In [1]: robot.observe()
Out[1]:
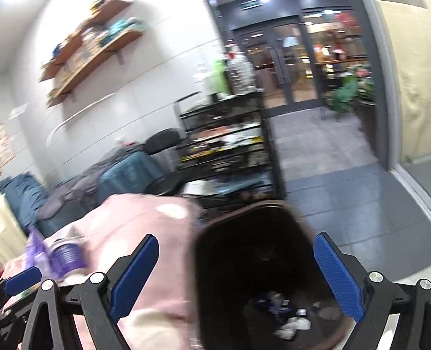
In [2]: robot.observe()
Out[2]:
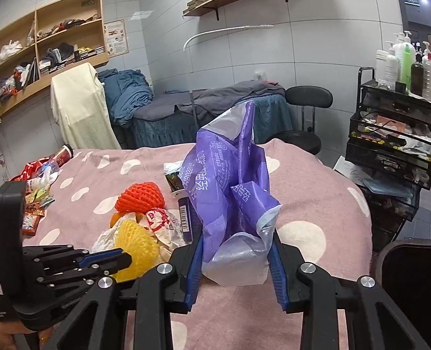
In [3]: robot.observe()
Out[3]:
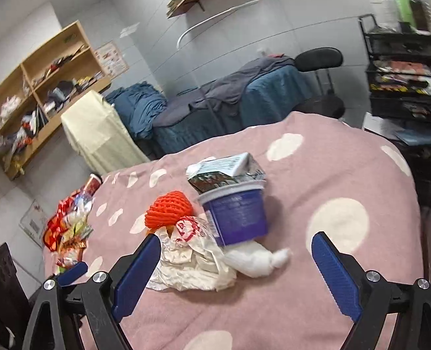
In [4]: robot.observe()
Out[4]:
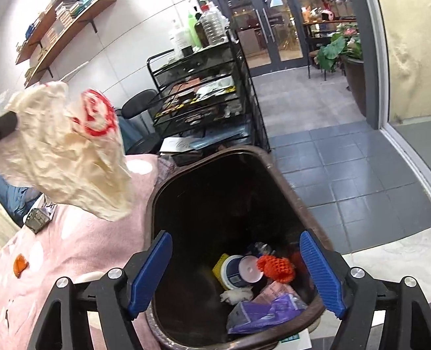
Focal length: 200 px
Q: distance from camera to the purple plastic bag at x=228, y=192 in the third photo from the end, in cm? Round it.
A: about 13 cm
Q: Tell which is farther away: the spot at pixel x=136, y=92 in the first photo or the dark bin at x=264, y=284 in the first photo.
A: the spot at pixel x=136, y=92 in the first photo
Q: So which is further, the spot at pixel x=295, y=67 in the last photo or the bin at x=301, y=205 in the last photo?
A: the spot at pixel x=295, y=67 in the last photo
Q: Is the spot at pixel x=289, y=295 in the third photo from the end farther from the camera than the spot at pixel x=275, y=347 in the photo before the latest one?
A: nope
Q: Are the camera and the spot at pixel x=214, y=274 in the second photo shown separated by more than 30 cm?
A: nope
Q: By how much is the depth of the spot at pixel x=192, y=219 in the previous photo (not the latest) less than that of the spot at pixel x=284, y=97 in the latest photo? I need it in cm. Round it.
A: 214 cm
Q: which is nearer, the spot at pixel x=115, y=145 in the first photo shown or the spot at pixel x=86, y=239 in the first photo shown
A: the spot at pixel x=86, y=239 in the first photo shown
